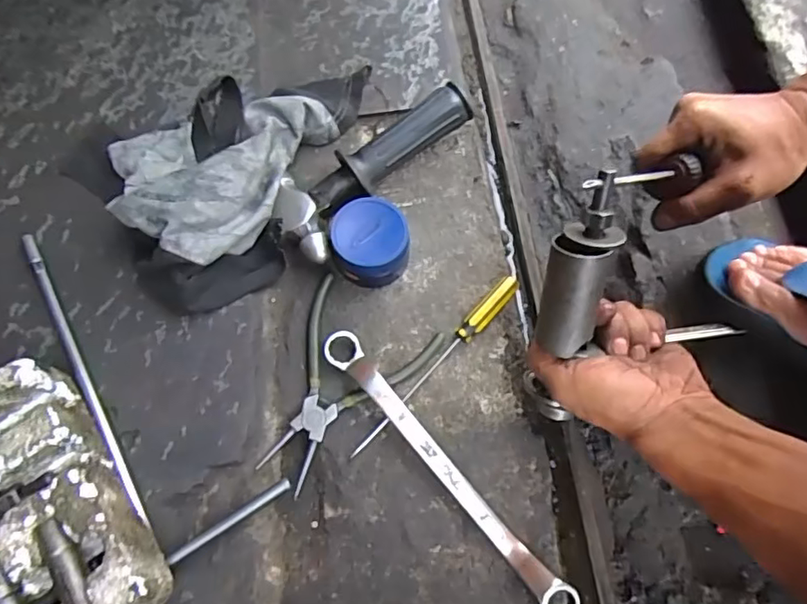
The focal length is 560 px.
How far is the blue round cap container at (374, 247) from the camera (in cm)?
45.4
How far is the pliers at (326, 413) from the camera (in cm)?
43.1
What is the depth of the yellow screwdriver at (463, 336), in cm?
43.4
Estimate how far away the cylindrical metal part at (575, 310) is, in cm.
36.2
